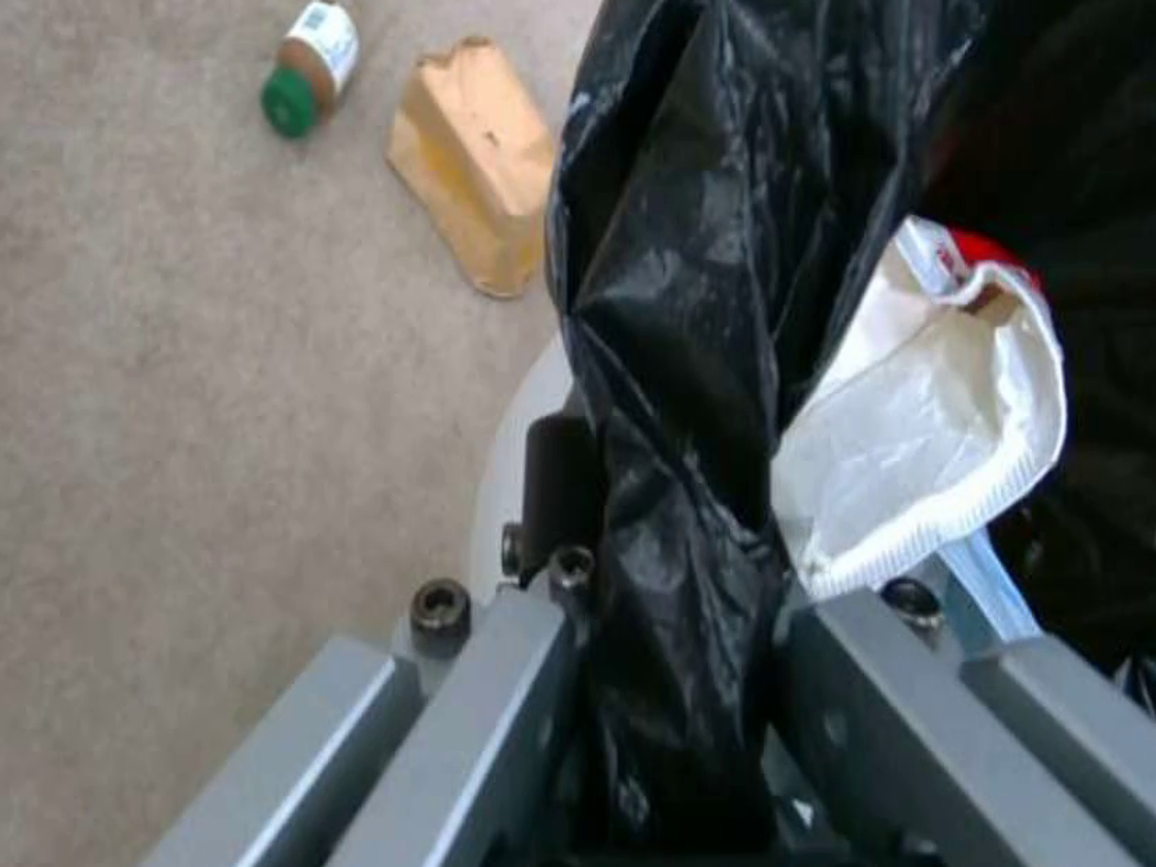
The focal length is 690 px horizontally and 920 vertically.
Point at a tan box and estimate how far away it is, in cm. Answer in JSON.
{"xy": [476, 161], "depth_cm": 55.3}
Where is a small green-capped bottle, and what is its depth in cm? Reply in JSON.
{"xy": [309, 66], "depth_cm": 53.3}
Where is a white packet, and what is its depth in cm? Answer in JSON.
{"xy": [924, 434], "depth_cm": 17.0}
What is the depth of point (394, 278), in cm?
56.9
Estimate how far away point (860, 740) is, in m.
0.080
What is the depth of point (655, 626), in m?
0.087
